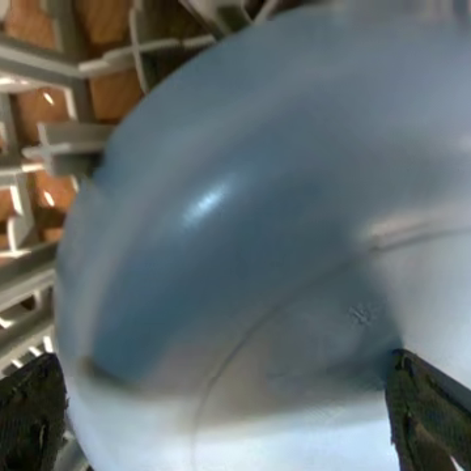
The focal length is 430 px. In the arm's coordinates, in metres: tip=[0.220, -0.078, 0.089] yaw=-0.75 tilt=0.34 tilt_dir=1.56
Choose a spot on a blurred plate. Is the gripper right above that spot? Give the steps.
Blurred plate: at (326, 236)
Where the gripper would land: (217, 383)
Error right in the image ≈ 0.022 m
Error up in the image ≈ 0.035 m
Image right, in the arm's axes = (cos(yaw), sin(yaw)) = (cos(-0.75), sin(-0.75)) = (0.732, -0.682)
Image up, in the arm's axes = (-sin(yaw), cos(yaw)) = (0.682, 0.732)
Move = error right × image right + error up × image up = 0.022 × (0.732, -0.682) + 0.035 × (0.682, 0.732) = (0.040, 0.011) m
New position = tip + move = (0.220, -0.078) + (0.040, 0.011) = (0.260, -0.067) m
Length of the move = √(0.040² + 0.011²) = 0.041 m
Lined up (within 0.02 m)? 0.041 ≥ 0.02, so no
